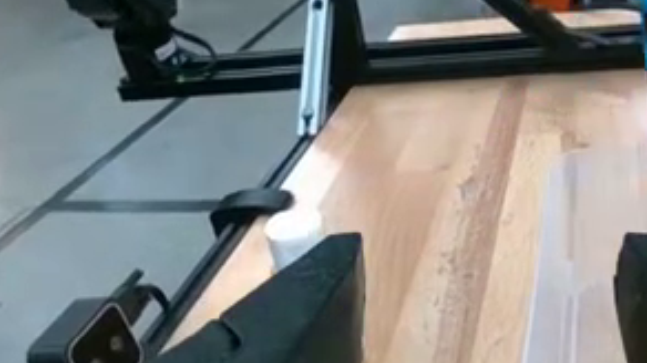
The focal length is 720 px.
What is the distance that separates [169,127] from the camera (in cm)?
324.6

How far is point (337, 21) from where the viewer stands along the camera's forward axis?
0.723 meters

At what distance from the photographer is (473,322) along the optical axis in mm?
411

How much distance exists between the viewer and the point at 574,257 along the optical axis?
43.9 centimetres

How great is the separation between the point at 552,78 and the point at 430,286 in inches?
12.57

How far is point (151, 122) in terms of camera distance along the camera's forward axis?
324.6 centimetres

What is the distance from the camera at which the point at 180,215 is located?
99.26 inches

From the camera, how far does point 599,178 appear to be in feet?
1.430

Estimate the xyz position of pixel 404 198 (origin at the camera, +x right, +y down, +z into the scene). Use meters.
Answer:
(0.063, 0.012, 0.545)

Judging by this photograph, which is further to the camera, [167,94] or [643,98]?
[167,94]

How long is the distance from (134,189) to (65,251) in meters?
0.389

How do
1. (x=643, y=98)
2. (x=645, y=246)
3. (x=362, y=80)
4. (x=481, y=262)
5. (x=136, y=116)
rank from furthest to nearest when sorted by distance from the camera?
(x=136, y=116) → (x=362, y=80) → (x=643, y=98) → (x=481, y=262) → (x=645, y=246)

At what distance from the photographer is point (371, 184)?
0.573 metres

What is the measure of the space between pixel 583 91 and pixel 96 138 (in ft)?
9.644

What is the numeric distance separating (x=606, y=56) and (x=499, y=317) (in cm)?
35.8

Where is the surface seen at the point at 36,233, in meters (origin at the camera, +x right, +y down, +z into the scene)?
(-0.976, 0.174, 2.641)

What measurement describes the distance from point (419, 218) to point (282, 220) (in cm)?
18.8

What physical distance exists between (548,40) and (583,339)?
14.78 inches

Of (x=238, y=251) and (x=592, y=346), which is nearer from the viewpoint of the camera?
(x=592, y=346)

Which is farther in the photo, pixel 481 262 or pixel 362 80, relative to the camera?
pixel 362 80

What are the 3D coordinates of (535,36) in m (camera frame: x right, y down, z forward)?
(0.207, -0.141, 0.676)

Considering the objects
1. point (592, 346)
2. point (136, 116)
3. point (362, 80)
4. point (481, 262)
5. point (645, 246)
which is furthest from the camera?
point (136, 116)

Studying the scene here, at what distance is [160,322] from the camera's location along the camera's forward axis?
18.73 inches
